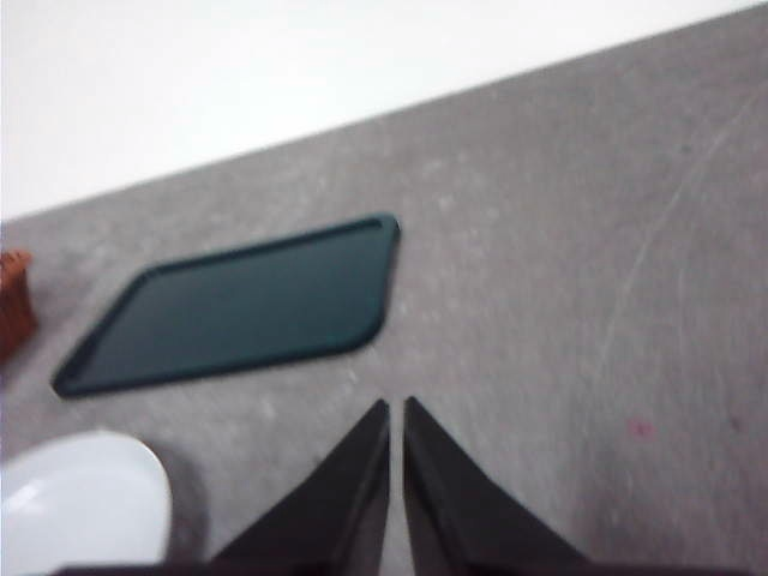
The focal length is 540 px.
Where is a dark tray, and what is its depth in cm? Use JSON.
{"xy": [239, 306], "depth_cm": 42.7}
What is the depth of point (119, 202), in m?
0.75
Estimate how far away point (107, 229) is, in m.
0.68
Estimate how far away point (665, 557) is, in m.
0.20
